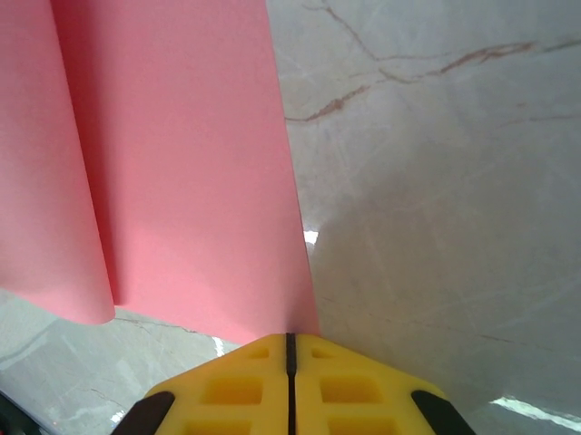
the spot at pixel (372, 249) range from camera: 0.070 meters.
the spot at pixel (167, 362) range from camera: 0.135 meters.
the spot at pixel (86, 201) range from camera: 0.105 meters.
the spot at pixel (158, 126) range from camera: 0.085 meters.
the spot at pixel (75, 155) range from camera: 0.096 meters.
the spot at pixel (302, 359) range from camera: 0.075 meters.
